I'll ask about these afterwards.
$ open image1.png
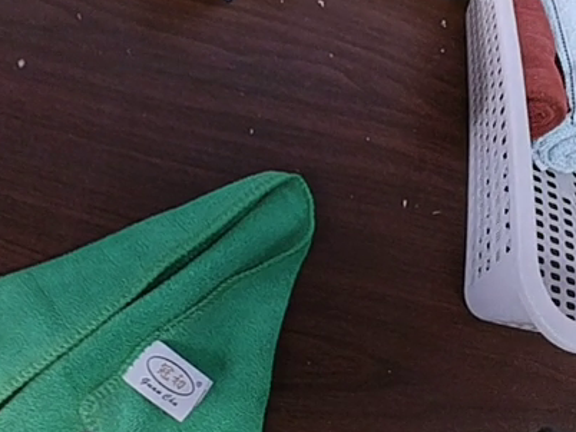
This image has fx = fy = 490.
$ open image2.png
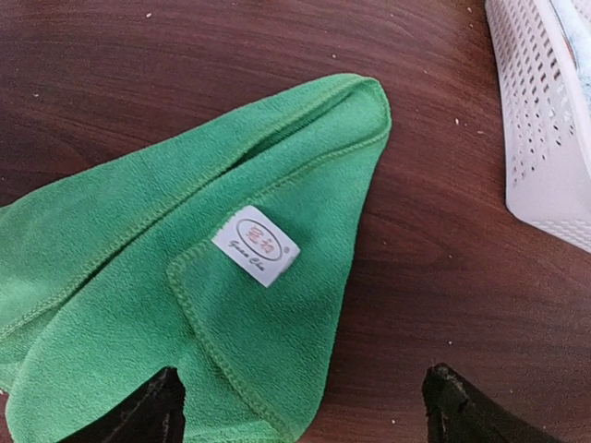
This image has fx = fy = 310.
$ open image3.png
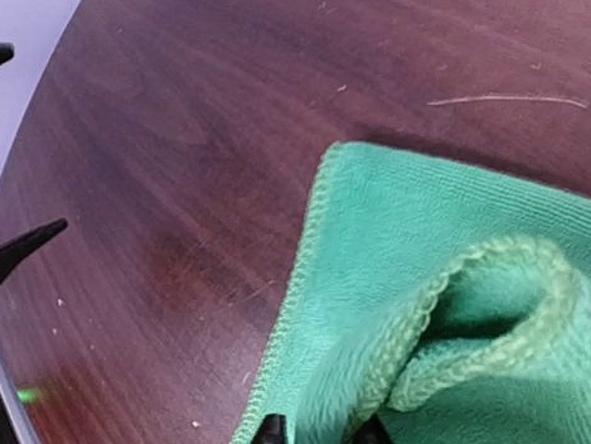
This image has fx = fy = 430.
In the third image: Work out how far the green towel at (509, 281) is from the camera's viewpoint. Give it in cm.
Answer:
~8.8 centimetres
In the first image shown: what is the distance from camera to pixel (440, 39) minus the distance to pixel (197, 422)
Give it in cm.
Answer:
~16.4 centimetres
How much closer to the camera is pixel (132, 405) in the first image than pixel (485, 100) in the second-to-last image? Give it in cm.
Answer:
3.0 centimetres
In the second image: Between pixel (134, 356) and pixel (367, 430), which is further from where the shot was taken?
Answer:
Pixel (367, 430)
